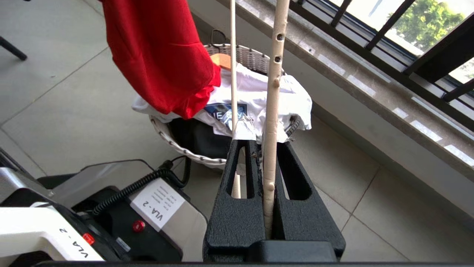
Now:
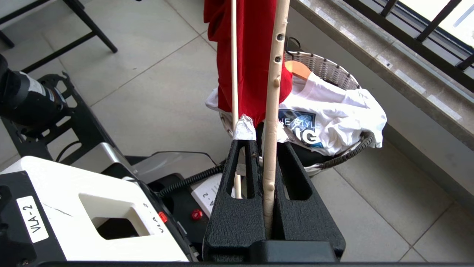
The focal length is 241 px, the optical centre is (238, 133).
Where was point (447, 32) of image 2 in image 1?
[354, 16]
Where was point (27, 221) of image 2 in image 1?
out of view
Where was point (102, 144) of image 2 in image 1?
[1, 170]
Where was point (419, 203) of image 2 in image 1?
[353, 174]
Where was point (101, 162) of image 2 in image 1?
out of view
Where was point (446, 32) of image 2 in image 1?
[354, 16]
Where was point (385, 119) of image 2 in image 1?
[310, 101]
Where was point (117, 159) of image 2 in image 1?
[22, 184]
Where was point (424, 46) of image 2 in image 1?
[337, 31]
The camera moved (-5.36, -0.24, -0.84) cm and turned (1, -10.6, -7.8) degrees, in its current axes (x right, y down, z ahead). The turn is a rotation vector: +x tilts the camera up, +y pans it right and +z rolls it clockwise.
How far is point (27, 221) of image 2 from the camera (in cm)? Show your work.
In image 1: out of view, so can't triangulate
Depth ~ 18.4 cm
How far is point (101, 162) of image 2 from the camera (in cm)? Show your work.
In image 1: out of view, so can't triangulate
Depth ~ 44.3 cm
